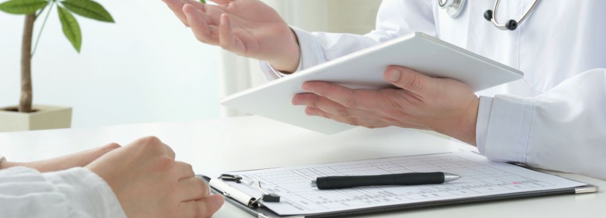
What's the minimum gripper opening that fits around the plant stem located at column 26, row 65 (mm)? 18 millimeters
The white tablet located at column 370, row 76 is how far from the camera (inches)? 35.3 inches
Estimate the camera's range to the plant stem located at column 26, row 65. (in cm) 188.2 centimeters
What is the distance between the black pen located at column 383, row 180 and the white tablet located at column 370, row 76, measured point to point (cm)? 11.9 centimeters
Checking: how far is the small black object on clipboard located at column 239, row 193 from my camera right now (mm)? 786 millimeters
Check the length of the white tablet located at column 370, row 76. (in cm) 25.3 centimeters
